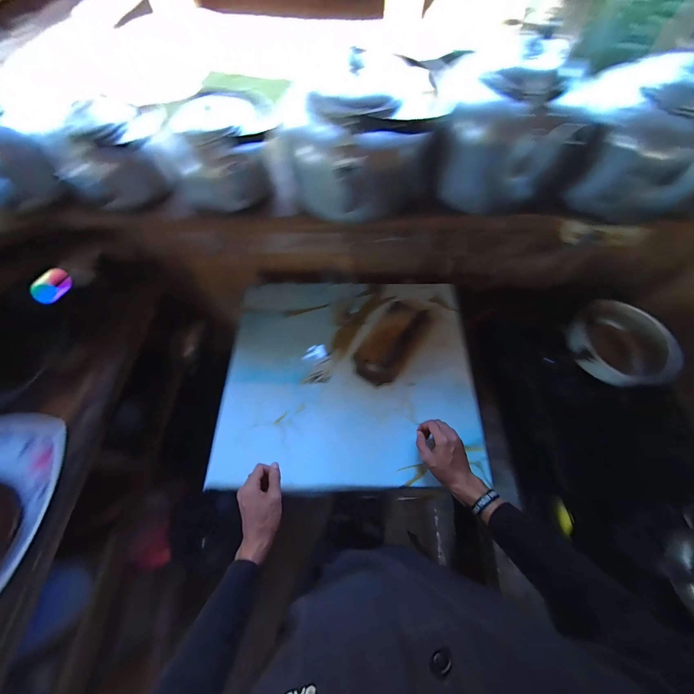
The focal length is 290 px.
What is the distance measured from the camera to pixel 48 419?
2.032 ft

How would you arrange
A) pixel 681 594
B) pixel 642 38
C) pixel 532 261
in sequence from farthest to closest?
pixel 642 38, pixel 532 261, pixel 681 594

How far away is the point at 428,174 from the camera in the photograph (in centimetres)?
54.9

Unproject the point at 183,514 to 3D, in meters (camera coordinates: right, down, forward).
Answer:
(-0.577, 0.591, 1.042)

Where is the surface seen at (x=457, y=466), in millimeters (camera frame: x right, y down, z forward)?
(200, 217, 534)

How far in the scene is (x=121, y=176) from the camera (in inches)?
20.50

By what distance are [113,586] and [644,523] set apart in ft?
4.112

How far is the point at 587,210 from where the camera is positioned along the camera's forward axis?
601mm

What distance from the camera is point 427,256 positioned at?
77.4 cm

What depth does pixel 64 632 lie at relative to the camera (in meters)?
0.691

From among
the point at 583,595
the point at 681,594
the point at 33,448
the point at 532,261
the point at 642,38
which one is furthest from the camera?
the point at 642,38

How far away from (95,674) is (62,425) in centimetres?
67.9

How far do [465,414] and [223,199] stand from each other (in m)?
0.660

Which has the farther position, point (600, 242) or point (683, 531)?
point (600, 242)

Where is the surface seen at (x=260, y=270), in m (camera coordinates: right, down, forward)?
(-0.265, -0.235, 0.906)

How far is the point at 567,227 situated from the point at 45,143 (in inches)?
41.55

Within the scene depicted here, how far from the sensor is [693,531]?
1.625ft

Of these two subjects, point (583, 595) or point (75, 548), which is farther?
point (75, 548)

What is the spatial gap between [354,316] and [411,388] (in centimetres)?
24.3

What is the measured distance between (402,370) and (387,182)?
1.289 ft

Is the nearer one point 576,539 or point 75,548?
point 576,539

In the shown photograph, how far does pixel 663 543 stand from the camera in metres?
0.519

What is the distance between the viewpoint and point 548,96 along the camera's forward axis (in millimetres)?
428
